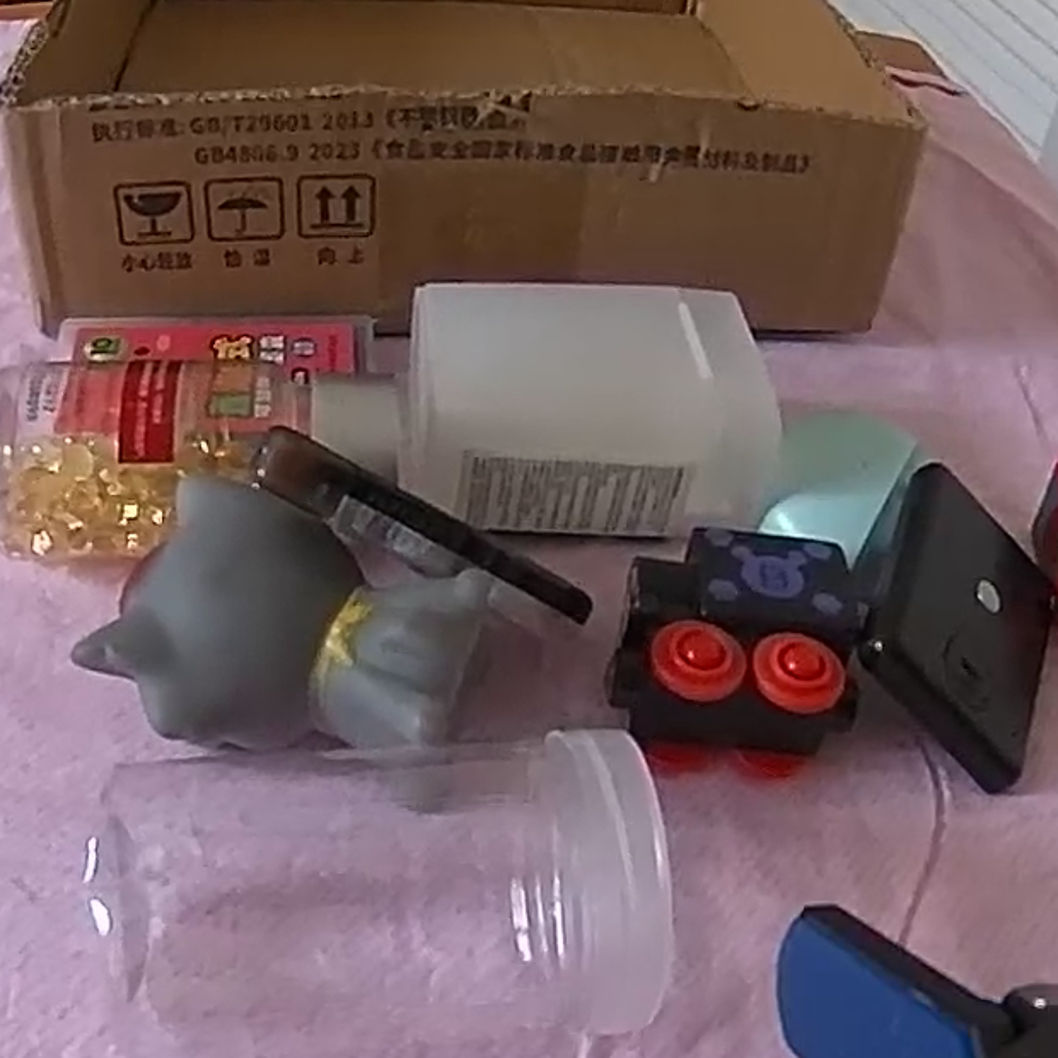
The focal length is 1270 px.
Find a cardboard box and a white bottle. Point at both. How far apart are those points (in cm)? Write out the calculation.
Cardboard box: at (461, 140), depth ≈ 30.8 cm
White bottle: at (594, 410), depth ≈ 27.9 cm
Gap in the image plane ≈ 8.0 cm
Depth gap = 30.8 - 27.9 = 2.9 cm
Distance = √(gap in the image plane² + depth gap²) = √(8.0² + 2.9²) = 8.5 cm
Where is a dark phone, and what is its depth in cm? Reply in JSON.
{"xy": [954, 642], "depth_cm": 25.4}
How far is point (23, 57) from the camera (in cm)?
31.6
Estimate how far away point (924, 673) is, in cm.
24.5
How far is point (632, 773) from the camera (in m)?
0.197
